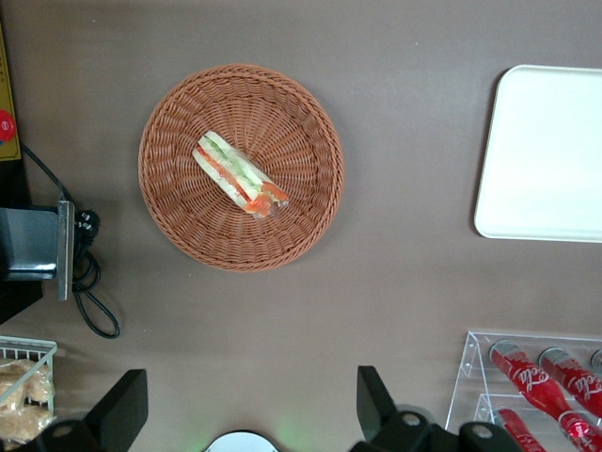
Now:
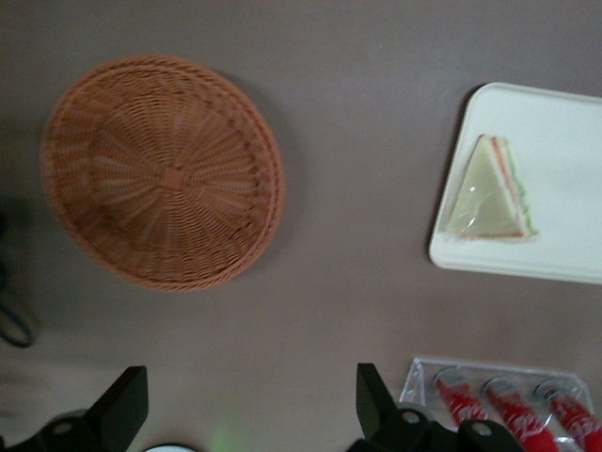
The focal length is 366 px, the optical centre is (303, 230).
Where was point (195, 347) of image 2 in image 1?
[263, 330]
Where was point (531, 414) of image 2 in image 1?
[591, 376]
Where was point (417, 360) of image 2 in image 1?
[471, 332]
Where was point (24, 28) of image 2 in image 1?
[124, 57]
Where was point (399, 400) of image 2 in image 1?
[457, 375]
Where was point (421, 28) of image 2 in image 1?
[451, 25]
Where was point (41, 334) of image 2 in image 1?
[127, 325]
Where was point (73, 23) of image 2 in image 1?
[162, 48]
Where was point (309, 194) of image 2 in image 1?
[362, 178]
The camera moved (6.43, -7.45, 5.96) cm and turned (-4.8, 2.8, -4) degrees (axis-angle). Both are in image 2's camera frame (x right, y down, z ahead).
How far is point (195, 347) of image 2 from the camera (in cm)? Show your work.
Match in image 1: (263, 330)
Lens distortion: small
With the camera's turn undone = (263, 330) rotated by (4.8, -2.8, 4) degrees = (240, 295)
Parallax in y = 295 − 347 = -52 px
Pixels from centre = 295 − 230 = 65 px
Depth = (focal length × move down − pixels from centre × move ahead) ÷ parallax = (366 × (-7.45) − 65 × 5.96) ÷ (-52) = (-2726.7 − 387.4) ÷ (-52) = -3114.1 ÷ (-52) = 59.9 cm
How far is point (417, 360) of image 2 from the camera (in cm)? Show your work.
Match in image 1: (471, 332)
Lens distortion: small
With the camera's turn undone = (471, 332) rotated by (4.8, -2.8, 4) degrees = (441, 308)
Parallax in y = 308 − 360 = -52 px
Pixels from centre = 308 − 230 = 78 px
Depth = (focal length × move down − pixels from centre × move ahead) ÷ parallax = (366 × (-7.45) − 78 × 5.96) ÷ (-52) = (-2726.7 − 464.88) ÷ (-52) = -3191.58 ÷ (-52) = 61.4 cm
